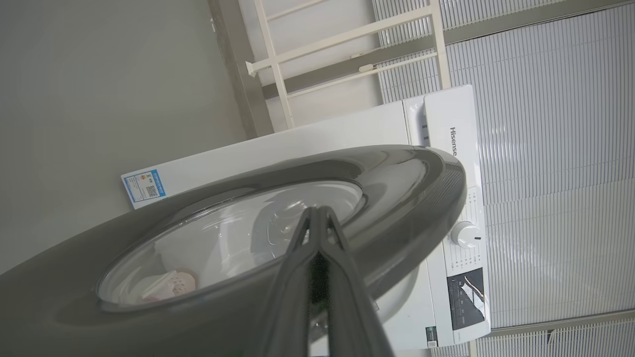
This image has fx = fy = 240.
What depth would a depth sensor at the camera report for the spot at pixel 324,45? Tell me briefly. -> Approximately 3.7 feet.
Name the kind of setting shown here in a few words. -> an indoor laundry area
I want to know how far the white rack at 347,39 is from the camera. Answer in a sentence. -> I'd estimate 3.6 feet.
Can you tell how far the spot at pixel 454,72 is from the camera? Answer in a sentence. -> I'd say 4.2 feet.
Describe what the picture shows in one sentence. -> A gripper points towards the open round door of a white front-loading washing machine, with a white rack and ribbed panels nearby.
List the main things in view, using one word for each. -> washer, door, gripper, rack, sticker, knob, wall
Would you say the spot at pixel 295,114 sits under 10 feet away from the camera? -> yes
